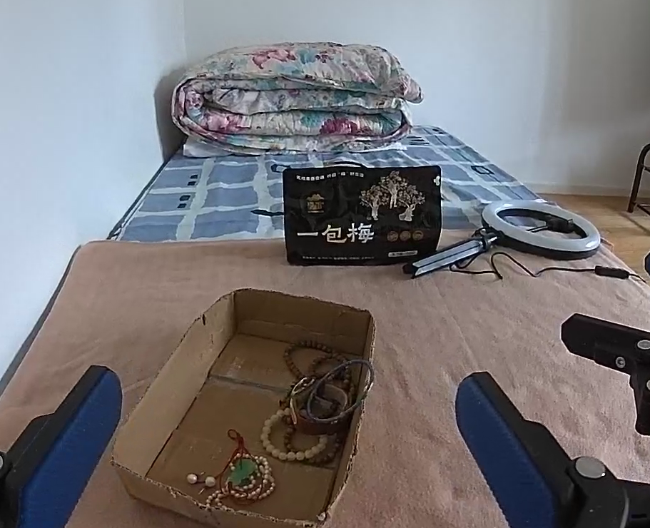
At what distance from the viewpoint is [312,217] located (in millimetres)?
641

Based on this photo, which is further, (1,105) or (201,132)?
(201,132)

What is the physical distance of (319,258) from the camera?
666mm

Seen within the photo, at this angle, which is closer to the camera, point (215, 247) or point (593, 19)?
point (215, 247)

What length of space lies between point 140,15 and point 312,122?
587mm

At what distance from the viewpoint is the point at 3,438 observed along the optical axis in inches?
12.92

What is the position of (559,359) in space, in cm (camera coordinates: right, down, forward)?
(29.2, 11.8, 48.1)

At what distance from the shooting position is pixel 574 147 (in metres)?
1.92

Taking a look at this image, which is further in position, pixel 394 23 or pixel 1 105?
pixel 394 23

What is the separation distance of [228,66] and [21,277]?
881 mm

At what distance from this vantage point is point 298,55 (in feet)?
3.84

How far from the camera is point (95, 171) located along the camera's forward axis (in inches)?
28.95

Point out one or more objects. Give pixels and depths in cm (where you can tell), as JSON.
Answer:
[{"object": "folded tripod", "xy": [541, 230]}, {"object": "folded floral quilt", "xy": [292, 98], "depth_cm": 122.4}, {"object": "green pendant", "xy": [243, 474], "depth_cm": 33.0}, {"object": "black snack bag", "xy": [364, 215], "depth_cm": 64.4}, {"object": "open cardboard box", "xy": [168, 393], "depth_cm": 37.3}]

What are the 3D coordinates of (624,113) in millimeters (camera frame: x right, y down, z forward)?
(1613, -769, 1840)

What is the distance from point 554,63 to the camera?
1710 mm

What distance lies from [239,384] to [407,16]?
1654 mm

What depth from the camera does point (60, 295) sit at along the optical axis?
0.55 metres

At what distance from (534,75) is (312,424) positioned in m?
1.96
